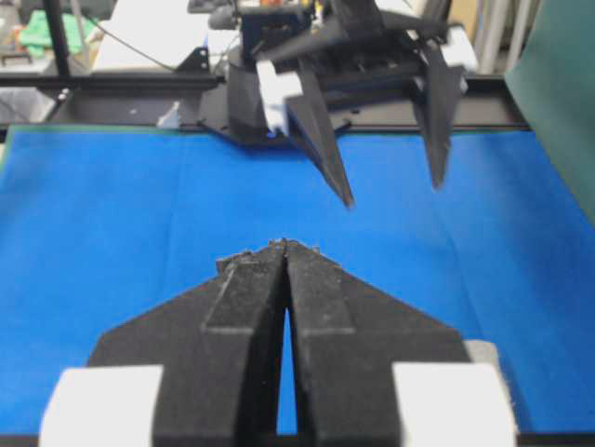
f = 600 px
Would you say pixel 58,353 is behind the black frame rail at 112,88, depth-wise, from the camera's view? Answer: No
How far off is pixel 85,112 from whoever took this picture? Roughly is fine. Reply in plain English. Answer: Pixel 85,112 sits about 0.84 m away.
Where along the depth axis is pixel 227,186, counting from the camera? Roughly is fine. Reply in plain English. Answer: That's 0.70 m.
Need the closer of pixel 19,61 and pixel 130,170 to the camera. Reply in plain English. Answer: Pixel 130,170 is closest.
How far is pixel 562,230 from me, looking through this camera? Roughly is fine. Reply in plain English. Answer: Roughly 0.64 m.
